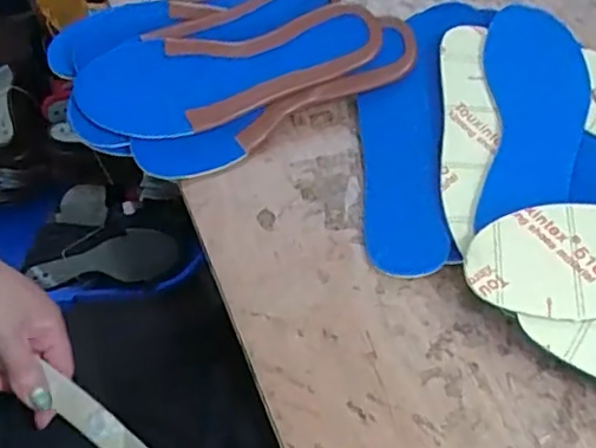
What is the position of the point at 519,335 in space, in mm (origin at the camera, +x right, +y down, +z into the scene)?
(128, 65, 403)

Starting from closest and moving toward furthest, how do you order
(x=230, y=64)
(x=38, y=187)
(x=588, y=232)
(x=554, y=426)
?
(x=554, y=426)
(x=588, y=232)
(x=230, y=64)
(x=38, y=187)

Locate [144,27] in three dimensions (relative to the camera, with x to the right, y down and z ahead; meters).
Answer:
(-0.114, -0.144, 0.482)

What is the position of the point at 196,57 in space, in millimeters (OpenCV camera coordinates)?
(-73, -117, 466)

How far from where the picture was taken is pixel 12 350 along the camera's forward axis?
16.77 inches

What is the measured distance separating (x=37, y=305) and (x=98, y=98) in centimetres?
15.3

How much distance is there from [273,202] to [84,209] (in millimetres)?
740

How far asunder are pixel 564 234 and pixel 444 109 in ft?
0.38

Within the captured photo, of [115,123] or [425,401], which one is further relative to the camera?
[115,123]

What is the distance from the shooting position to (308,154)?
0.47 metres

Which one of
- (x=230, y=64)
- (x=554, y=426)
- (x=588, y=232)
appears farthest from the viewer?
(x=230, y=64)

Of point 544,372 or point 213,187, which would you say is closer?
point 544,372

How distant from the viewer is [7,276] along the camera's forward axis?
1.458 ft

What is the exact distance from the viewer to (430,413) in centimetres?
37.1

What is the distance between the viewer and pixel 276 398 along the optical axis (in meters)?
0.36

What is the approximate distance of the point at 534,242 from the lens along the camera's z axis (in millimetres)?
411

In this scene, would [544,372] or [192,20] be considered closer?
[544,372]

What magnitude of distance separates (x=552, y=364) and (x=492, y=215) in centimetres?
9.3

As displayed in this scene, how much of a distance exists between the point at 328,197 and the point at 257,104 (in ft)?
0.28

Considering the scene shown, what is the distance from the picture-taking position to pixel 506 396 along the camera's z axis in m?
0.38

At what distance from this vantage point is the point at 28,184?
3.827 feet

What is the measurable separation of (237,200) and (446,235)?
135 mm

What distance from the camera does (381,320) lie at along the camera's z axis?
0.40 m
